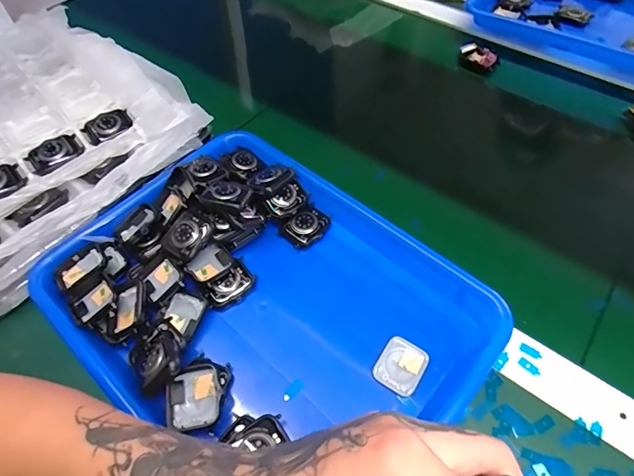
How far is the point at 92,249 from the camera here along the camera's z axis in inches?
14.20

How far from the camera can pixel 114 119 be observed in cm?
40.5

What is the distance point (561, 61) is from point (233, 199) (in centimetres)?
48.2

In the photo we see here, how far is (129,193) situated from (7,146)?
0.436ft

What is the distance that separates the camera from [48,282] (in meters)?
0.343

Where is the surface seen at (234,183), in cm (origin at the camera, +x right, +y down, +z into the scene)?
(-7.7, -5.1, 37.7)

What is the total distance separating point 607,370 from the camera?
45.5 cm

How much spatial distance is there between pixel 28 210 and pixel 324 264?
26.8cm

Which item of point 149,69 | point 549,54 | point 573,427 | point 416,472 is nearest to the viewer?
point 416,472

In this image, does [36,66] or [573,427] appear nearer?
[573,427]

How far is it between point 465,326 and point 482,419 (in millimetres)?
68

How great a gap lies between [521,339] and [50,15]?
0.624 metres

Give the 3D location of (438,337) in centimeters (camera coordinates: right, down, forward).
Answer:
(9.9, 8.0, 32.7)

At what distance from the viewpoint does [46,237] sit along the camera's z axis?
34.4cm

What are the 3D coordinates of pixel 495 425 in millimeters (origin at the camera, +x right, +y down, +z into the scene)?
(129, 136, 293)

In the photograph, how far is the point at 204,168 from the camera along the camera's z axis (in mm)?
391

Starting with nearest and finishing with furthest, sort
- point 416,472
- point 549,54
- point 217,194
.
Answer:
1. point 416,472
2. point 217,194
3. point 549,54

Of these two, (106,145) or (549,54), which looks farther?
(549,54)

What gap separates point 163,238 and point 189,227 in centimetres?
2.7

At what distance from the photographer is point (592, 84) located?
0.544m

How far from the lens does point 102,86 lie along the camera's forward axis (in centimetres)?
43.9

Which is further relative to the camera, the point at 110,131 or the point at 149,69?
the point at 149,69

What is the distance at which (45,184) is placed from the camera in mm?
364
